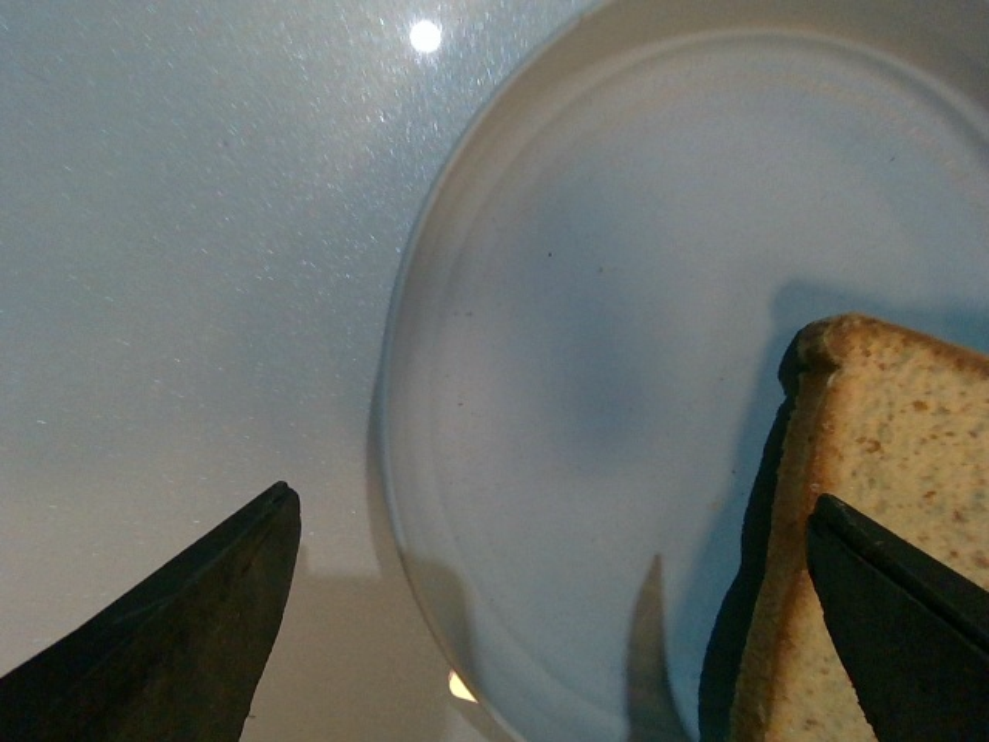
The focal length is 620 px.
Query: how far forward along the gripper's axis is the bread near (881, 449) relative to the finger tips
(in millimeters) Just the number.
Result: 29
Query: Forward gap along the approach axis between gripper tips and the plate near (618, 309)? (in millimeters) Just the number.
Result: 56
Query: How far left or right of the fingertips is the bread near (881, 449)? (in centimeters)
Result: right 7.5
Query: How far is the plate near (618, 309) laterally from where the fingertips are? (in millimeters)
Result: right 20
